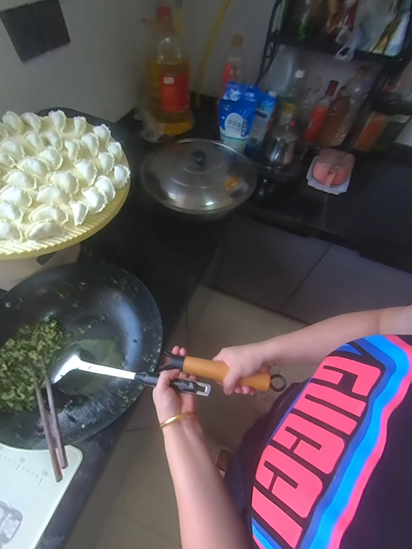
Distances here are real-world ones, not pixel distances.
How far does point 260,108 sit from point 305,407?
90.3cm

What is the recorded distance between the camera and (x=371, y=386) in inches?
8.89

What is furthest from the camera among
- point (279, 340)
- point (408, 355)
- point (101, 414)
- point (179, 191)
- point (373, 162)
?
point (373, 162)

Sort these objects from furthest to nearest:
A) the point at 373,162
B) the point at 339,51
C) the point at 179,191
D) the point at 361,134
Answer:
the point at 373,162 > the point at 361,134 > the point at 339,51 > the point at 179,191

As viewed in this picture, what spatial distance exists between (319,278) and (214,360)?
29.13 inches

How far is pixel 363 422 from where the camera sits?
0.210 metres

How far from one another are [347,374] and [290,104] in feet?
3.045

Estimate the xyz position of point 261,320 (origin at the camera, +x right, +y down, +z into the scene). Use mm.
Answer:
(300, 248, 1301)

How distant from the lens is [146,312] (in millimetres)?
530

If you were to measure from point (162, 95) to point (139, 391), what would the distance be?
3.093ft

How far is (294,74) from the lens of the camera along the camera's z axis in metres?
0.819

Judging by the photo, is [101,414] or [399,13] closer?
[101,414]

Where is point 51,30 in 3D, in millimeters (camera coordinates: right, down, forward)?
(-398, -626, 622)

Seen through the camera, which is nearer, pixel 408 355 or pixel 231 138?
pixel 408 355

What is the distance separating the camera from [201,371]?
418 mm

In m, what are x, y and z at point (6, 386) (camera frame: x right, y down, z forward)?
(-0.365, 0.205, 0.444)

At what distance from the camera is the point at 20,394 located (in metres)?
0.449

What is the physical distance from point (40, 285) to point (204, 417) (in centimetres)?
84.5

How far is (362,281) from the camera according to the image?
0.914 metres

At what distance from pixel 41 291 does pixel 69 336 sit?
0.116 m

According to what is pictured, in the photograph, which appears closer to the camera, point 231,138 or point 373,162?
point 231,138

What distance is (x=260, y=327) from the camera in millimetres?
1288

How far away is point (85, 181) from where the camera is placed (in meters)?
0.506
